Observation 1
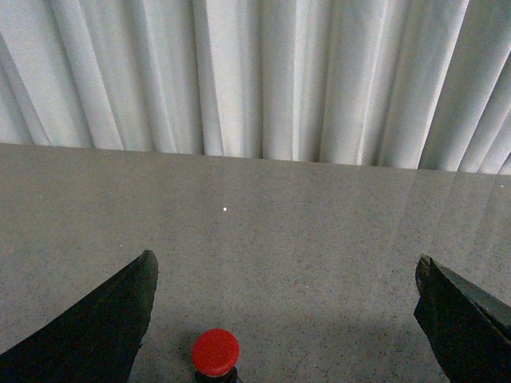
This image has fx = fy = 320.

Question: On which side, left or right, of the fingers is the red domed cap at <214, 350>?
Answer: left

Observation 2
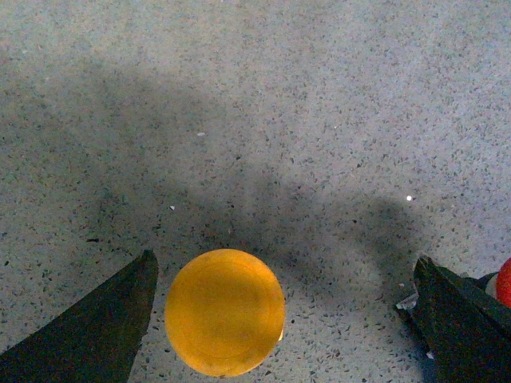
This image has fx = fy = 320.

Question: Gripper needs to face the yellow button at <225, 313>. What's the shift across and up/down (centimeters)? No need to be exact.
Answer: left by 2 cm and down by 1 cm

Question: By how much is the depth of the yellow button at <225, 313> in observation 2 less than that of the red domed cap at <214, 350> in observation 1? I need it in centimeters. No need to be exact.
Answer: 16 cm

